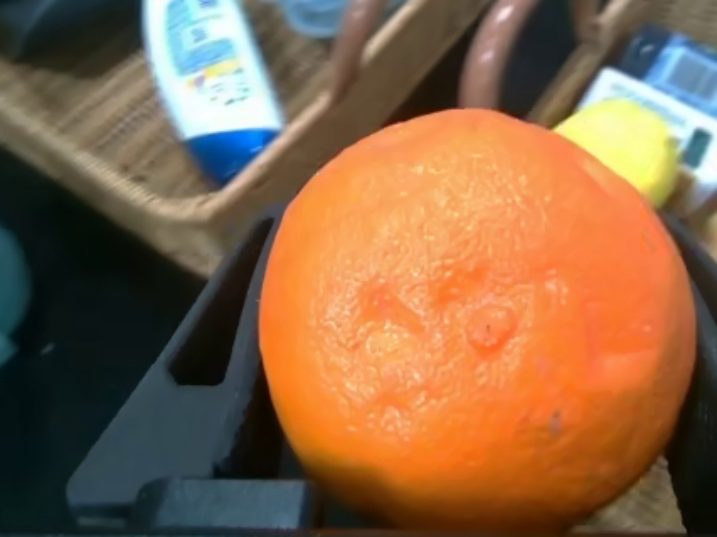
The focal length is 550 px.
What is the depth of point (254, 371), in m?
0.084
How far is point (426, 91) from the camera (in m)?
0.346
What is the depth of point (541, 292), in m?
0.071
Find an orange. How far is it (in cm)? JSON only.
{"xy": [478, 339], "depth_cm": 6.8}
